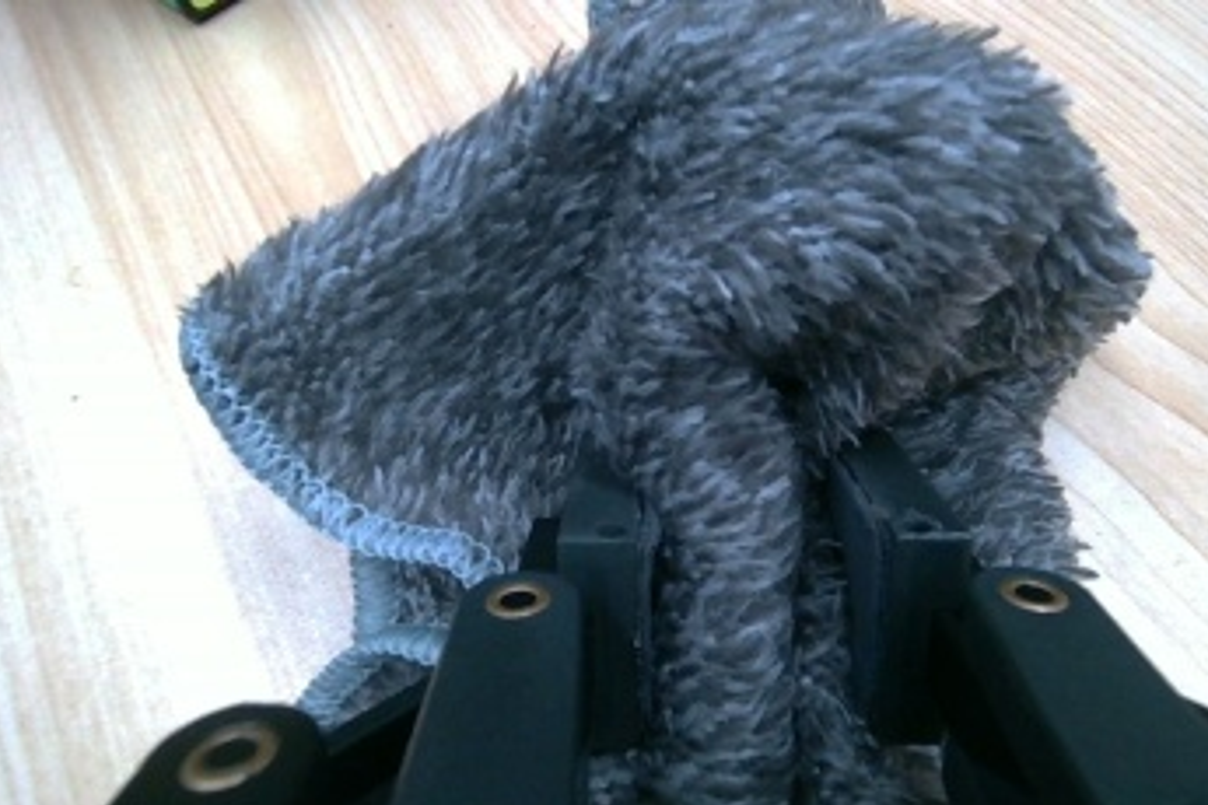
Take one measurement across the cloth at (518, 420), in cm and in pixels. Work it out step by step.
Physical span ≈ 9.7 cm
Edge pixels: (215, 420), (1041, 420)
Apparent span = 1041 - 215 = 826 px
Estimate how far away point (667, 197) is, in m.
0.079
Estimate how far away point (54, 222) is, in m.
0.151
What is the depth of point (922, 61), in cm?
7.8
